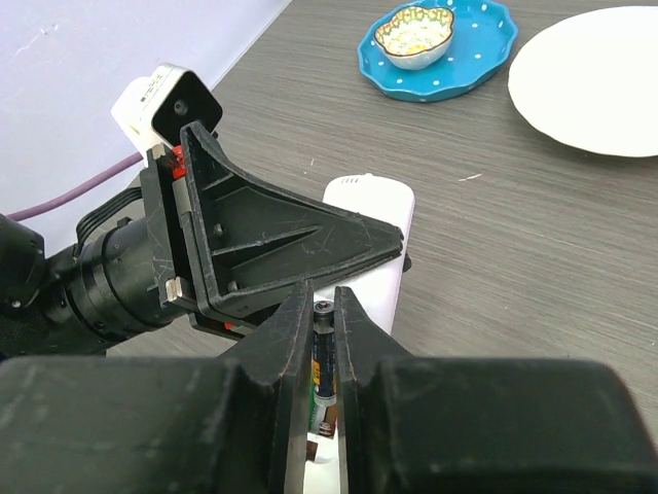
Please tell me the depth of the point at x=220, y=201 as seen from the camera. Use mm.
194 mm.
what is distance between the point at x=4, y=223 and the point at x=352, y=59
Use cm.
50.9 cm.
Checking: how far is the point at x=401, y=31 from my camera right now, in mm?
521 mm.
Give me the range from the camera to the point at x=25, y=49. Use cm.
46.3 cm.
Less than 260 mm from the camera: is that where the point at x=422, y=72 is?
Nope.
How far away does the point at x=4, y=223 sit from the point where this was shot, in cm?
17.3 cm.
